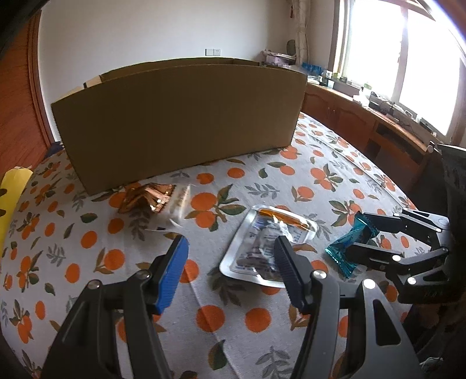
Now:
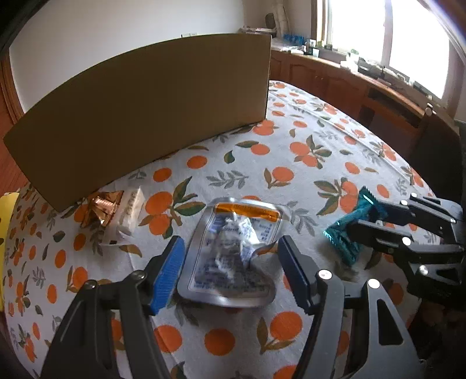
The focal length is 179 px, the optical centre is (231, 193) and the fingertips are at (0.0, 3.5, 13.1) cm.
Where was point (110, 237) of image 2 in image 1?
[158, 223]
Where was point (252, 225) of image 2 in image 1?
[288, 230]
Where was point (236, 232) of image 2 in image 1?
[278, 230]
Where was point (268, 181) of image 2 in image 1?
[295, 196]
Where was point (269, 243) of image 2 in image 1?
[300, 243]
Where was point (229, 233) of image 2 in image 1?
[272, 231]
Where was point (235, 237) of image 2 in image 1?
[277, 234]
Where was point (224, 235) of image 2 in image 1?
[268, 231]
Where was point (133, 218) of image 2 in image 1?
[182, 210]
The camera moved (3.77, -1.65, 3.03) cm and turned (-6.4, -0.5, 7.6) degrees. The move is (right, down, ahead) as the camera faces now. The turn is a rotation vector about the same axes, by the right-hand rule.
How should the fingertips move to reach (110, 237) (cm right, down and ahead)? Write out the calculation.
Match in image 1: (158, 223)
Lens distortion: too large to triangulate
Estimated depth ≈ 11.5 cm
Right of the camera ≈ -9.6 cm
Down from the camera ≈ 3.5 cm
From the fingertips = (right, down, depth) − fingertips = (-9.6, 3.5, 11.5) − (0.0, 3.5, 13.1) = (-9.6, 0.0, -1.6) cm
Would the fingertips close on that exact spot? no
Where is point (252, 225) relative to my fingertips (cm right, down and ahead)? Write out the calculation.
Match in image 1: (288, 230)
Lens distortion: small
Corrected for the turn = (288, 230) rotated by (6.4, 0.5, -7.6) degrees = (292, 202)
Disparity in x = 292 − 252 = 40 px
Pixels from centre = 292 − 231 = 61 px
Depth = (focal length × move right − pixels from centre × move ahead) ÷ disparity = (179 × 3.77 − 61 × 3.03) ÷ 40 = (674.83 − 184.83) ÷ 40 = 490 ÷ 40 = 12.2 cm
Right of the camera = (x − centre x) × depth ÷ focal length = (252 − 231) × 12.2 ÷ 179 = 1.4 cm
Down from the camera = (y − centre y) × depth ÷ focal length = (225 − 193) × 12.2 ÷ 179 = 2.2 cm
From the fingertips = (right, down, depth) − fingertips = (1.4, 2.2, 12.2) − (0.0, 3.5, 13.1) = (1.4, -1.3, -0.9) cm
Would the fingertips close on that exact spot? maybe
